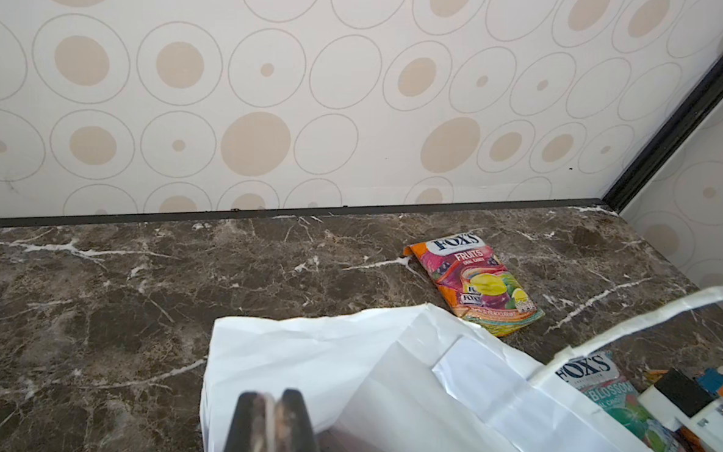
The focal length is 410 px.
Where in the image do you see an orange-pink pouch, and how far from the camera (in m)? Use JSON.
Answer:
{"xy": [473, 282], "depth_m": 0.608}

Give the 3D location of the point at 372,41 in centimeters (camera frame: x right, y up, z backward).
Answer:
(1.2, 22.7, -53.5)

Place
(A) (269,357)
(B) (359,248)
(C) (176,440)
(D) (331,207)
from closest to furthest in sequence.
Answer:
(A) (269,357) < (C) (176,440) < (B) (359,248) < (D) (331,207)

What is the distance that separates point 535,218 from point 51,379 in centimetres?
78.0

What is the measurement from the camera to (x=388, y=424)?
1.026ft

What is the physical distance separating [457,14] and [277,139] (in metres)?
0.286

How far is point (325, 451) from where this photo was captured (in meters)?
0.368

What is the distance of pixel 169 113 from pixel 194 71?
0.219ft

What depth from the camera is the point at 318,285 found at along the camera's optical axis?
0.564 m

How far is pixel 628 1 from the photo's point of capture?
649mm

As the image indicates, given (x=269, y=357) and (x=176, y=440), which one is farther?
(x=176, y=440)

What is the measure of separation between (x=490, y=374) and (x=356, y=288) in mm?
341

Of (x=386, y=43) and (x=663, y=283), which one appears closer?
(x=386, y=43)

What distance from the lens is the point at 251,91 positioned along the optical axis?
0.514 meters

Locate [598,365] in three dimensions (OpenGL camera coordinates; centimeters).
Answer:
(27.1, -15.1, -58.6)

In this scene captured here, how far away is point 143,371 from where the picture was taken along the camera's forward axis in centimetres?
41.1

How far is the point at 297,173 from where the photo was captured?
0.642 metres

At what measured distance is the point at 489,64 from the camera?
636mm
